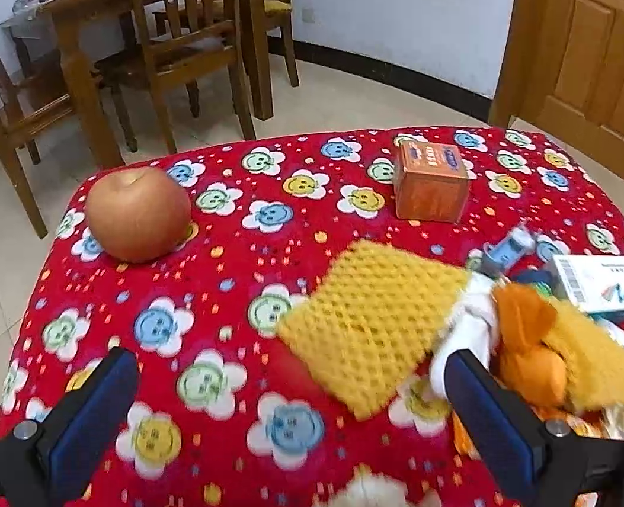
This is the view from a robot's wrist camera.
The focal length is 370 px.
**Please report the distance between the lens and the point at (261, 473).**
The depth is 15.2 centimeters.

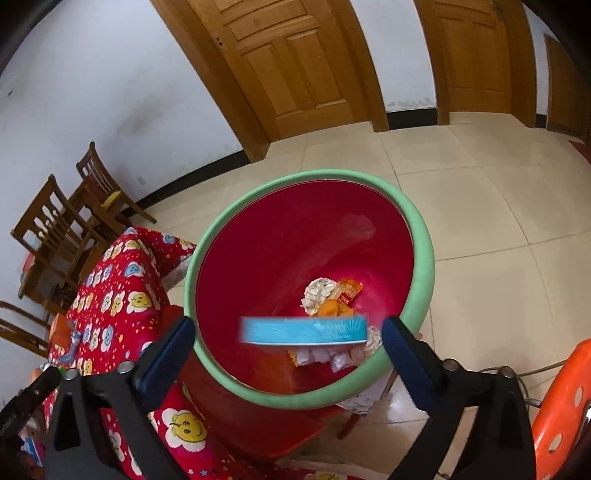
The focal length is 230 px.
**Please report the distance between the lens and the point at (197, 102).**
The depth is 117.0 centimeters.

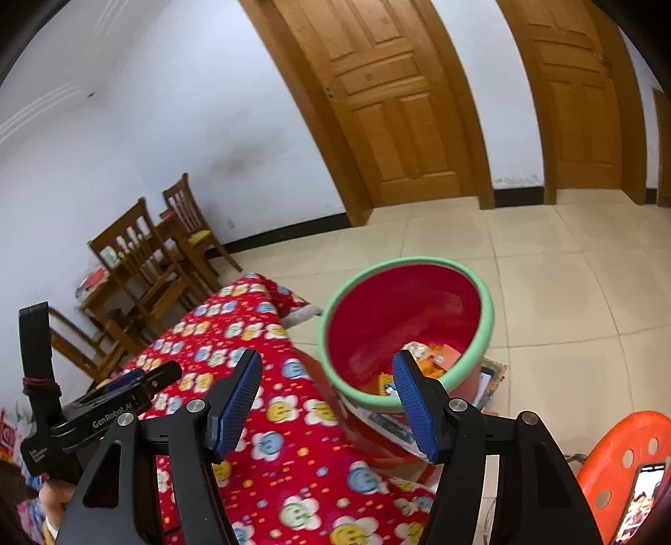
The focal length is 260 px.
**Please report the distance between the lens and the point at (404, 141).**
The depth is 142.6 centimeters.

